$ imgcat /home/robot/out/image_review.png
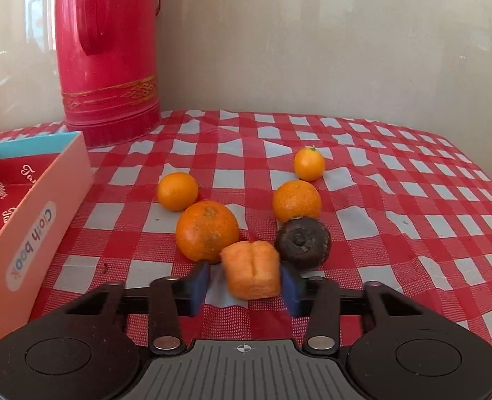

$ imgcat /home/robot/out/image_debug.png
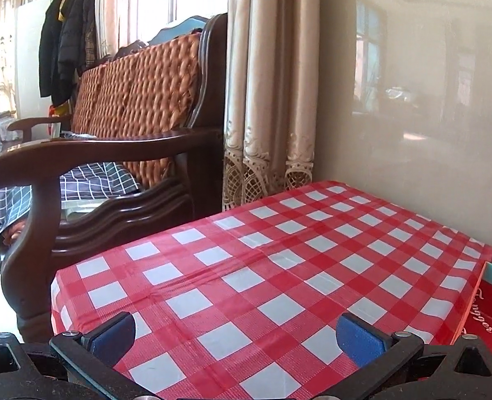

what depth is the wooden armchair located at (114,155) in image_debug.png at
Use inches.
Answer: 22.7 inches
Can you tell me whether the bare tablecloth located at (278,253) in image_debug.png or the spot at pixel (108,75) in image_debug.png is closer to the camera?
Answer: the bare tablecloth located at (278,253) in image_debug.png
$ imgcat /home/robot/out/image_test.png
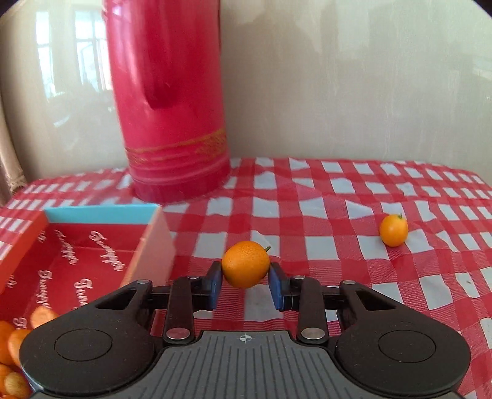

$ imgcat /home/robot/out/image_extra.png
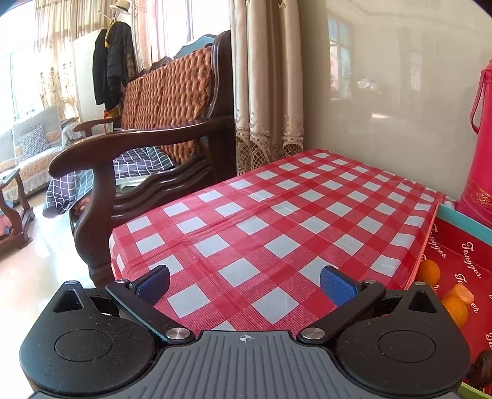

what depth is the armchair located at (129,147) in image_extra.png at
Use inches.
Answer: 20.6 inches
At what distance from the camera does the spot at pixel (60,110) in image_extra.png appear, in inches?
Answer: 82.8 inches
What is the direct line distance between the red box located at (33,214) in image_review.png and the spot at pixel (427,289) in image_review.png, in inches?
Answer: 11.0 inches
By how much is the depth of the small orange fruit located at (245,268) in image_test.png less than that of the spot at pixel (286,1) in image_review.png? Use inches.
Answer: 7.9 inches
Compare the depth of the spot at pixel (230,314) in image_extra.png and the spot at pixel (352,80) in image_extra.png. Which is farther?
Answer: the spot at pixel (352,80) in image_extra.png
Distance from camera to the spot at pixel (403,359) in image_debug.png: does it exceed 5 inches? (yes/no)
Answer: no
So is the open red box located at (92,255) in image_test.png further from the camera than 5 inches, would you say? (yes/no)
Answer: yes
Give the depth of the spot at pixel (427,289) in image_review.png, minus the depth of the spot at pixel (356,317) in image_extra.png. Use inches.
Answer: 3.2 inches
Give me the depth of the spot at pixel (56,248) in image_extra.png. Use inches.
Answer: 45.2 inches
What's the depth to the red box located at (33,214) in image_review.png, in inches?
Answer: 5.3 inches
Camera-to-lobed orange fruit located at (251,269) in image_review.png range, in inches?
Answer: 5.4 inches
